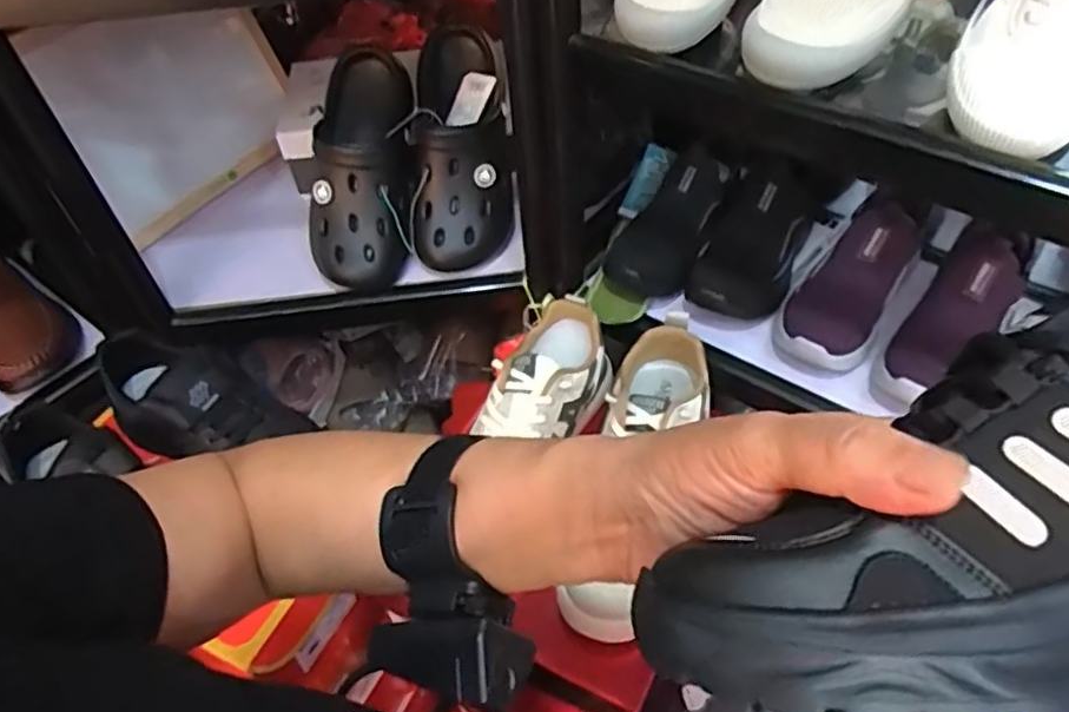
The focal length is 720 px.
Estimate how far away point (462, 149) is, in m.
0.767
